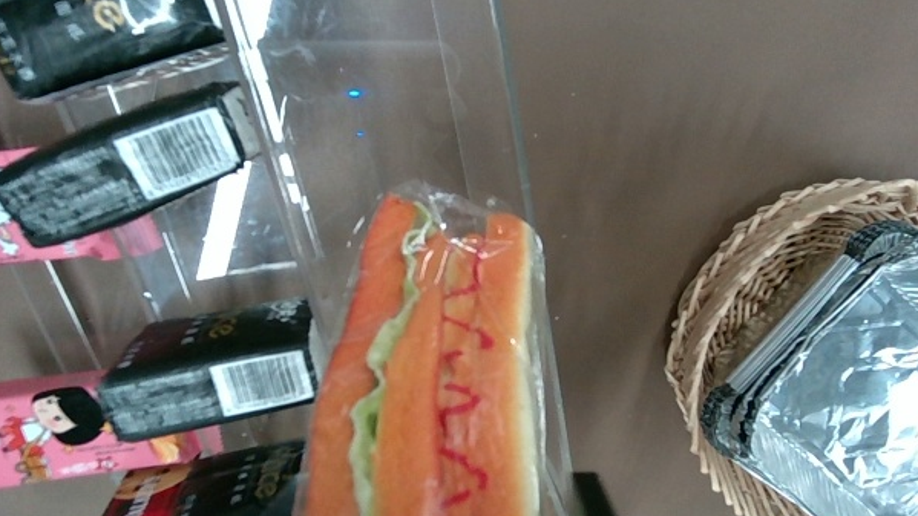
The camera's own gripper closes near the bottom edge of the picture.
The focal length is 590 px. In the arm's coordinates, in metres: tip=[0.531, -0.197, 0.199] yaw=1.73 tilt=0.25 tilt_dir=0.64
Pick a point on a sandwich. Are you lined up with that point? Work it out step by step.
Sandwich: pixel (417, 502)
Where the gripper would land: (450, 491)
Offset right in the image ≈ -0.008 m
Offset up in the image ≈ 0.028 m
Image right, in the arm's axes = (cos(yaw), sin(yaw)) = (cos(1.73), sin(1.73)) = (-0.159, 0.987)
Image up, in the arm's axes = (-sin(yaw), cos(yaw)) = (-0.987, -0.159)
Move = offset right × image right + offset up × image up = -0.008 × (-0.159, 0.987) + 0.028 × (-0.987, -0.159) = (-0.026, -0.012) m
New position = tip + move = (0.531, -0.197) + (-0.026, -0.012) = (0.505, -0.209) m
Length of the move = √((-0.026)² + (-0.012)²) = 0.029 m
Lined up (within 0.02 m)? 0.029 ≥ 0.02, so no
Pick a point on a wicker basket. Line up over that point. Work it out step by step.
Wicker basket: pixel (742, 273)
Where the gripper would land: (450, 491)
Offset right in the image ≈ 0.164 m
Offset up in the image ≈ 0.000 m
Image right, in the arm's axes = (cos(yaw), sin(yaw)) = (cos(1.73), sin(1.73)) = (-0.159, 0.987)
Image up, in the arm's axes = (-sin(yaw), cos(yaw)) = (-0.987, -0.159)
Move = offset right × image right + offset up × image up = 0.164 × (-0.159, 0.987) + 0.000 × (-0.987, -0.159) = (-0.026, 0.162) m
New position = tip + move = (0.531, -0.197) + (-0.026, 0.162) = (0.505, -0.035) m
Length of the move = √((-0.026)² + 0.162²) = 0.164 m
Lined up before moving (within 0.02 m)? 0.164 ≥ 0.02, so no
